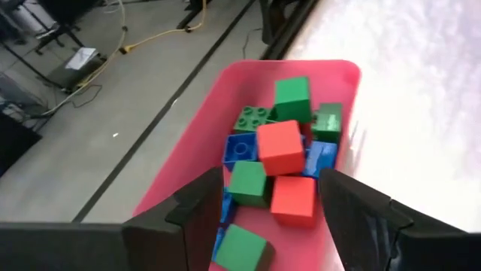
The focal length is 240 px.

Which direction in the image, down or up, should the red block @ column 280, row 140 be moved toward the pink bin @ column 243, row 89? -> up
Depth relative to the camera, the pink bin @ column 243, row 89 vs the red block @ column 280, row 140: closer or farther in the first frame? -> farther
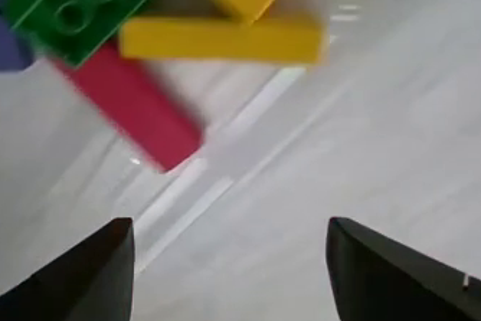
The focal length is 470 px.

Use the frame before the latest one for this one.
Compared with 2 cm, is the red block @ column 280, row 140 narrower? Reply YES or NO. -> NO
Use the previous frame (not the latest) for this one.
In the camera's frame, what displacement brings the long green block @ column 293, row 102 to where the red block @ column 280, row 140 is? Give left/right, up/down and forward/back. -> left by 1.6 cm; down by 3.2 cm; back by 2.9 cm
